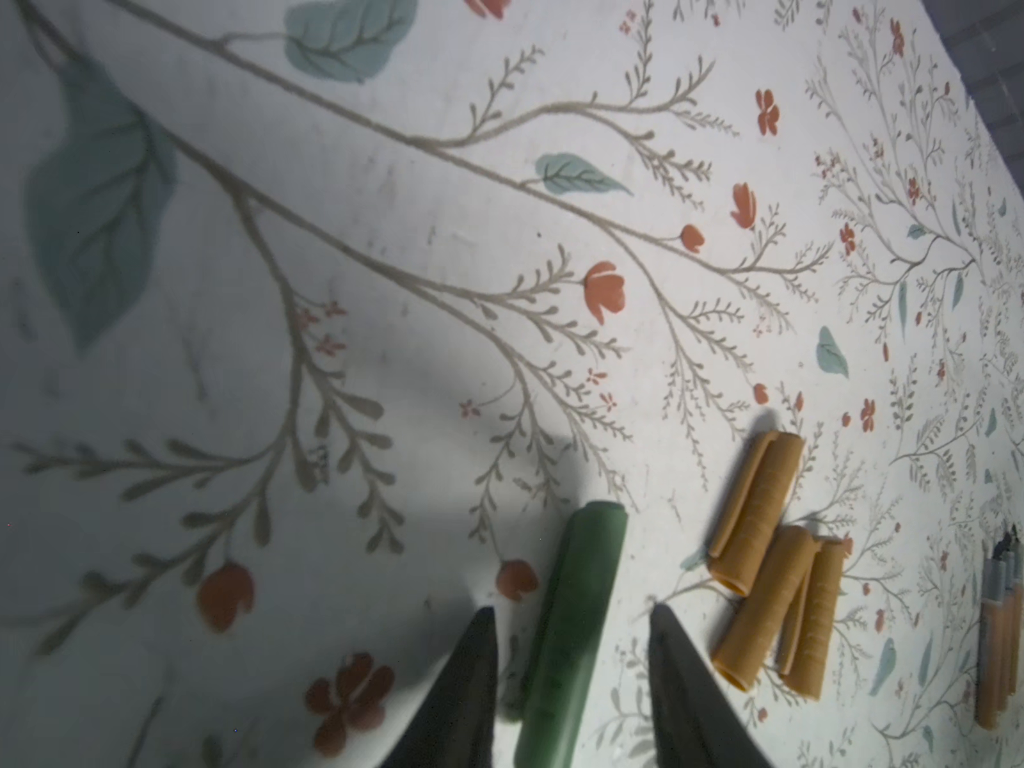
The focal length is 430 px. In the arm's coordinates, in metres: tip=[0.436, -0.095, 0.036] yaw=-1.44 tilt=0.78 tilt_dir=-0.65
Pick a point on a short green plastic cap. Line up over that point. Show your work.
Short green plastic cap: at (587, 552)
Spot straight below the gripper: (570, 627)
Offset right in the image ≈ 0.007 m
Offset up in the image ≈ 0.013 m
Image right, in the arm's axes = (cos(yaw), sin(yaw)) = (cos(-1.44), sin(-1.44)) = (0.130, -0.991)
Image up, in the arm's axes = (-sin(yaw), cos(yaw)) = (0.991, 0.130)
Move = offset right * image right + offset up * image up = 0.007 * (0.130, -0.991) + 0.013 * (0.991, 0.130) = (0.014, -0.005) m
Goal = tip + move = (0.436, -0.095) + (0.014, -0.005) = (0.450, -0.100) m
Length of the move = sqrt(0.014^2 + (-0.005)^2) = 0.015 m
Lined up before moving (within 0.02 m)? 0.015 < 0.02, so yes
